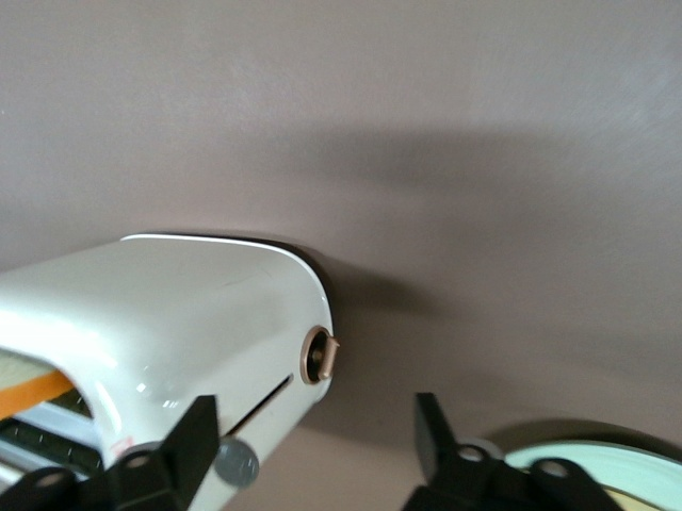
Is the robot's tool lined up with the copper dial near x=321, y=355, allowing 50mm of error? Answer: yes
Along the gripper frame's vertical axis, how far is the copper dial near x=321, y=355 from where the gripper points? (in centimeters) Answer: Move 3.1cm down.
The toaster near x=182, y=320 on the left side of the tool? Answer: yes
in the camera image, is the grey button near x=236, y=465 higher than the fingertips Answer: No.
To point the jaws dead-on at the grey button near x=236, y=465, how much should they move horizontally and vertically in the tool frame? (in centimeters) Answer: Shift 4.0cm to the left and 4.4cm down.
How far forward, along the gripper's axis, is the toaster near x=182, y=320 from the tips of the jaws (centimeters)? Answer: The toaster near x=182, y=320 is 5.3cm ahead.
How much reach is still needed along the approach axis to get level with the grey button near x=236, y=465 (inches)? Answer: Approximately 0.9in.
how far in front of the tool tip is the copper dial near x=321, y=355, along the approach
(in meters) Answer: The copper dial near x=321, y=355 is 0.124m ahead.
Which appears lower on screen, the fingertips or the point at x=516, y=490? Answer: In the 2D image, the point at x=516, y=490 appears lower than the fingertips.
